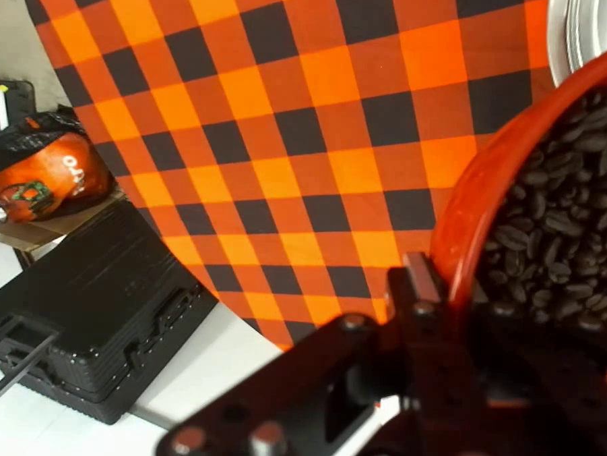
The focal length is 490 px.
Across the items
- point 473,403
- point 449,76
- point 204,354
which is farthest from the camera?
point 204,354

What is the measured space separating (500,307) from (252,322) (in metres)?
0.51

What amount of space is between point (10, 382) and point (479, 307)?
4.404 feet

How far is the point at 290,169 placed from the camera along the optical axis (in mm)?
453

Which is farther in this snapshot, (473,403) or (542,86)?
(542,86)

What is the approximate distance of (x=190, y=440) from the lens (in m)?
0.09

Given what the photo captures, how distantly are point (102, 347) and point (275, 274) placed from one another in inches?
35.04

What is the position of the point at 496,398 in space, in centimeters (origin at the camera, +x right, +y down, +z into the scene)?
(4.5, 4.0, 11.2)

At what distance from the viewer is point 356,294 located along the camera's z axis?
1.655 feet

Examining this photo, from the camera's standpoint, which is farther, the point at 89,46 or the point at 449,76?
the point at 89,46

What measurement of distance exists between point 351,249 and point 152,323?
111.0 centimetres

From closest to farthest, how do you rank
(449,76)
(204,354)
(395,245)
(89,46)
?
(449,76) < (395,245) < (89,46) < (204,354)

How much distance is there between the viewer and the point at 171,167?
0.53m

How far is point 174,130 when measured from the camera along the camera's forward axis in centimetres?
49.3

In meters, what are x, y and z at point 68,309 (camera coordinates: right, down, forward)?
(-0.622, 0.217, 1.367)

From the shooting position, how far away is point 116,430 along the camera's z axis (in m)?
1.38

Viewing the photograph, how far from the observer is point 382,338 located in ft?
0.40

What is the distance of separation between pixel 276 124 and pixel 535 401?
0.37 meters

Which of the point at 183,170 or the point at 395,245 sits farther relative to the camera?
the point at 183,170

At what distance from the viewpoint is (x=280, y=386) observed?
0.10m

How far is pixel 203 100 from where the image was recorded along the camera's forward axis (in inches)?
17.85

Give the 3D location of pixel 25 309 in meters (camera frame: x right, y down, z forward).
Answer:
(-0.725, 0.216, 1.359)

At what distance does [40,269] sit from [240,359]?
2.104ft
